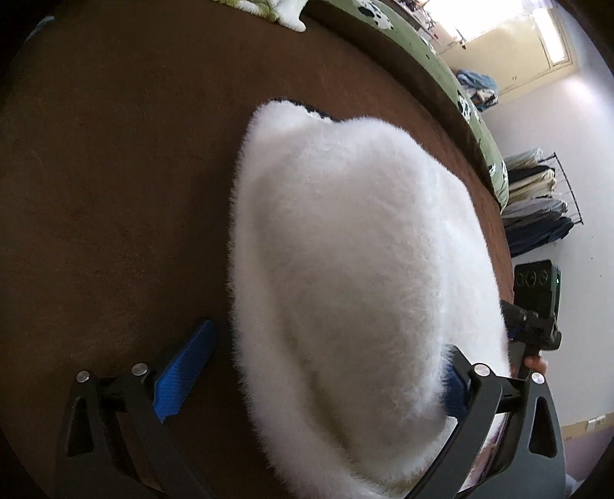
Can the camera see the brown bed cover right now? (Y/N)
Y

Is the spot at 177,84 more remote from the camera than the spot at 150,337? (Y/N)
Y

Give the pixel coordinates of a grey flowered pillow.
can't see any grey flowered pillow

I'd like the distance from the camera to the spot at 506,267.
74.0 cm

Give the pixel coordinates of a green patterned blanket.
453,77

